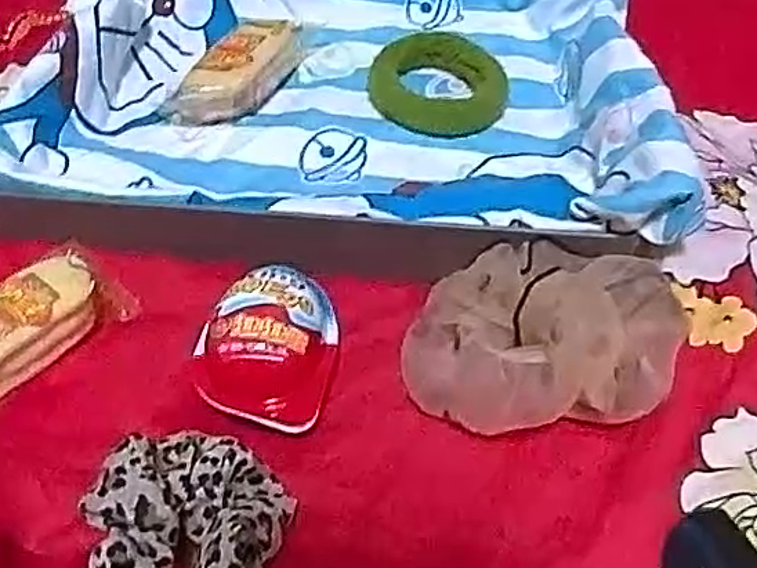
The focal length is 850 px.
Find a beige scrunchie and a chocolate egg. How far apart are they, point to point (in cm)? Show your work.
Beige scrunchie: pixel (542, 342), depth ≈ 28.7 cm
Chocolate egg: pixel (268, 351), depth ≈ 30.5 cm
Difference across the image ≈ 9.6 cm
Depth difference = 30.5 - 28.7 = 1.8 cm
Straight-line distance = √(difference across the image² + depth difference²) = √(9.6² + 1.8²) = 9.8 cm
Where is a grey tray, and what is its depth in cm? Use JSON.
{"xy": [189, 234], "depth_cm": 37.4}
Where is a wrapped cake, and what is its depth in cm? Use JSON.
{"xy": [238, 72], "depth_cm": 43.6}
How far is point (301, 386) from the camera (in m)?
0.310
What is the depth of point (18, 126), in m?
0.404
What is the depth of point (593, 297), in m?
0.284
